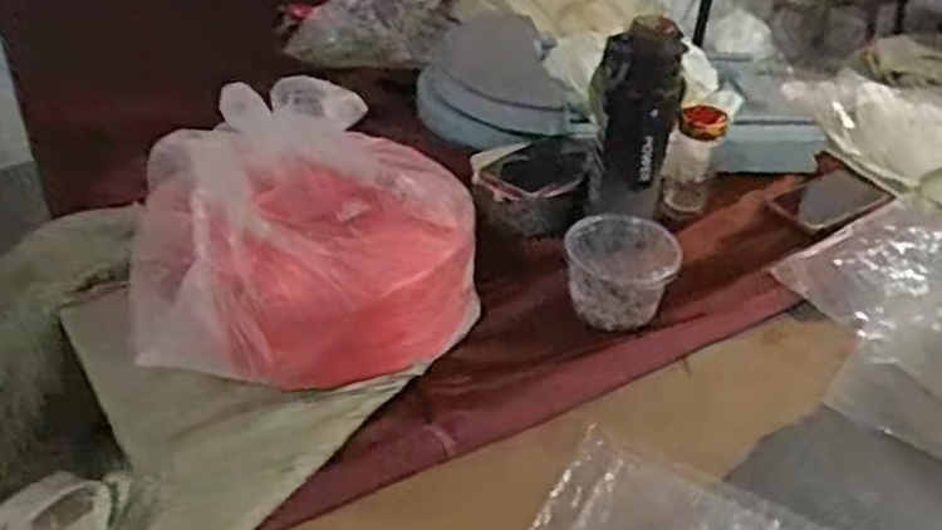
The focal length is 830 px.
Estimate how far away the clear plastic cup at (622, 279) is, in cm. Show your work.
Edges: (566, 260), (682, 260)
Actual span ~ 12.0 cm
Span in the image = 682 - 566 = 116 px
Distance from the camera = focal length * actual span / span in the image = 830 * 12.0 / 116 = 85.9 cm
